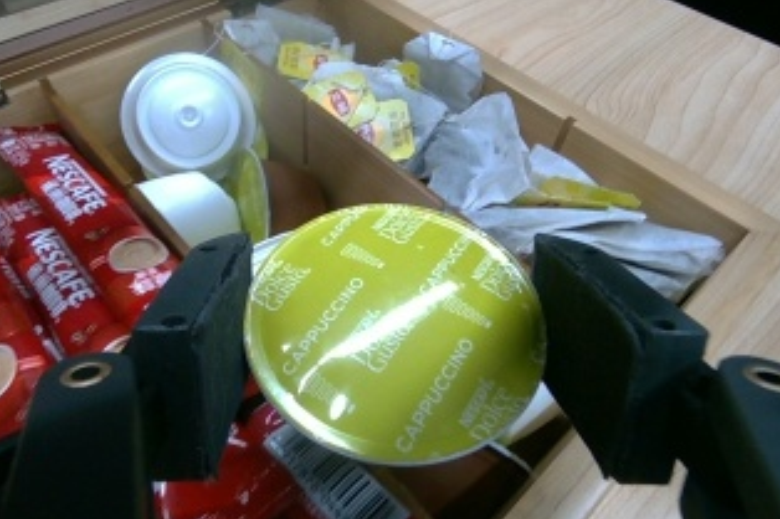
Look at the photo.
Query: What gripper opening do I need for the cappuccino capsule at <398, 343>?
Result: ~4.6 centimeters
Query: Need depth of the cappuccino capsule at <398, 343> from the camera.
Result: ~8.0 centimeters
